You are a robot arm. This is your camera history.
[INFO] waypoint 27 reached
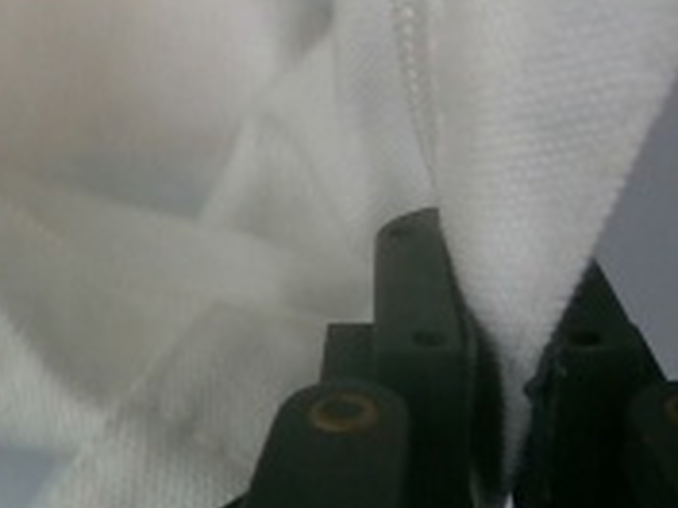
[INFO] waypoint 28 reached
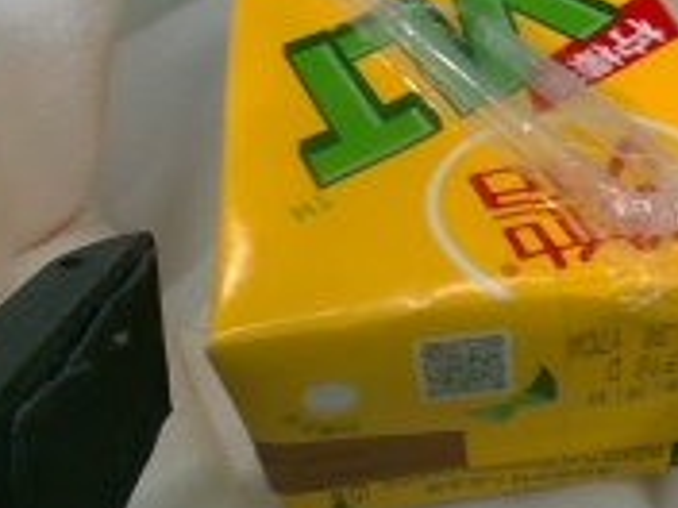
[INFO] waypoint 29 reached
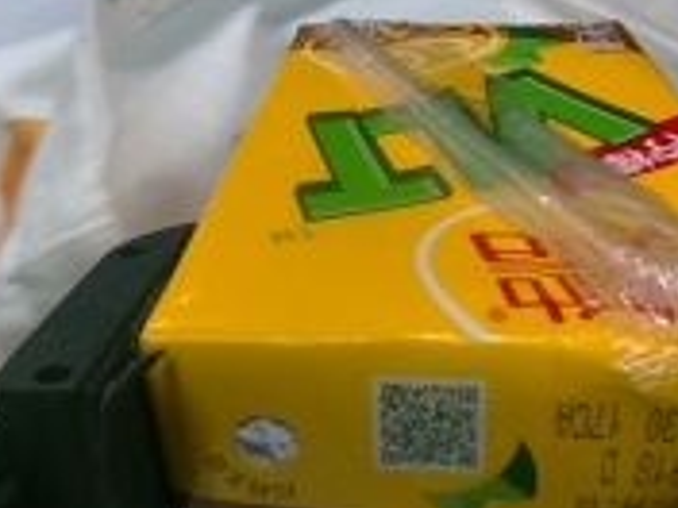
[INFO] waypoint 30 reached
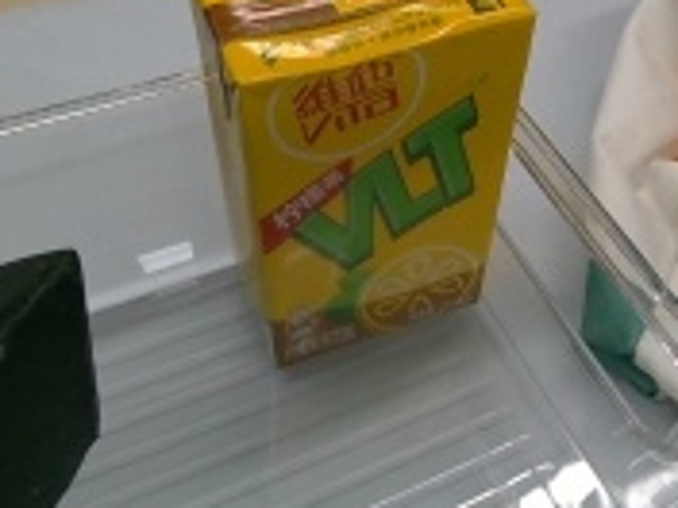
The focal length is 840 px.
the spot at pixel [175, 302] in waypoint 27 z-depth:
13.0 cm
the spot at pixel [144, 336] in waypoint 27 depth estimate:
12.7 cm
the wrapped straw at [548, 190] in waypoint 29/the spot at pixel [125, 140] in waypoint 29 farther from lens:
the spot at pixel [125, 140] in waypoint 29
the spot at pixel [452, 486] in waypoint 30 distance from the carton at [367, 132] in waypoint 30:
10.1 cm
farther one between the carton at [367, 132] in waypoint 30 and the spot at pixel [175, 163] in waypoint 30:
the spot at pixel [175, 163] in waypoint 30
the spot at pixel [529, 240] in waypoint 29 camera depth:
8.0 cm
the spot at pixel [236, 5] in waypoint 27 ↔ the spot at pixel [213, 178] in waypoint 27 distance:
3.0 cm
